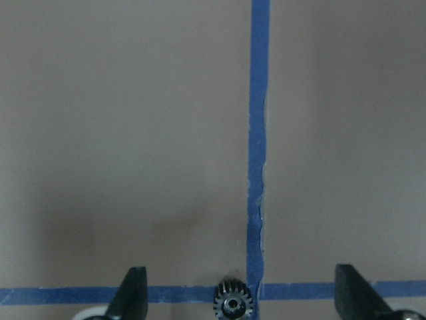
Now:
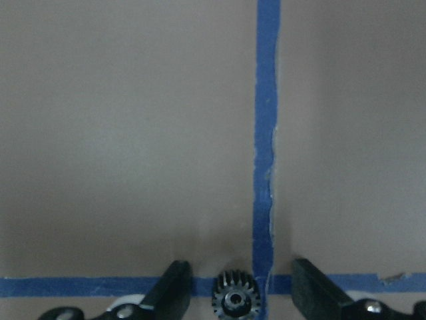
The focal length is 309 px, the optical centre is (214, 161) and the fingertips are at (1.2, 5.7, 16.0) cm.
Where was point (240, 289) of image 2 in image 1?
[236, 295]
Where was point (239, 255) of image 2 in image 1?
[235, 267]
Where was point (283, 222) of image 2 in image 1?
[271, 240]
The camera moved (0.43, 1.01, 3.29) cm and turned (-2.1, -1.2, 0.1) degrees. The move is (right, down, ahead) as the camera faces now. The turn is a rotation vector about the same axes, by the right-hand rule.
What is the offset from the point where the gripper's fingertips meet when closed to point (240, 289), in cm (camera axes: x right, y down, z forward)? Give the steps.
Match in image 1: (236, 295)
Lens distortion: small
With the camera's turn undone = (236, 295) rotated by (2.1, 1.2, -0.1) degrees = (242, 282)
Shift in y = 282 − 289 = -7 px, too small to triangulate
Estimated depth ≈ 13.7 cm
Right of the camera = (x − centre x) × depth / focal length = (240 − 214) × 13.7 / 309 = 1.2 cm
Down from the camera = (y − centre y) × depth / focal length = (289 − 161) × 13.7 / 309 = 5.7 cm
From the fingertips = (right, down, depth) − fingertips = (1.2, 5.7, 13.7) − (1.2, 5.7, 16.0) = (0.0, 0.0, -2.3) cm
Would closing now pinch that exact spot? yes
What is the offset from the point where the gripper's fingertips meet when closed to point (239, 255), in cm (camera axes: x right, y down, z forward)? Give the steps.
Match in image 1: (235, 267)
Lens distortion: small
With the camera's turn undone = (235, 267) rotated by (2.1, 1.2, -0.1) degrees = (241, 255)
Shift in x = 241 − 239 = 2 px, too small to triangulate
Estimated depth ≈ 14.5 cm
Right of the camera = (x − centre x) × depth / focal length = (239 − 214) × 14.5 / 309 = 1.2 cm
Down from the camera = (y − centre y) × depth / focal length = (255 − 161) × 14.5 / 309 = 4.4 cm
From the fingertips = (right, down, depth) − fingertips = (1.2, 4.4, 14.5) − (1.2, 5.7, 16.0) = (0.0, -1.3, -1.5) cm
Would closing now pinch that exact spot? maybe
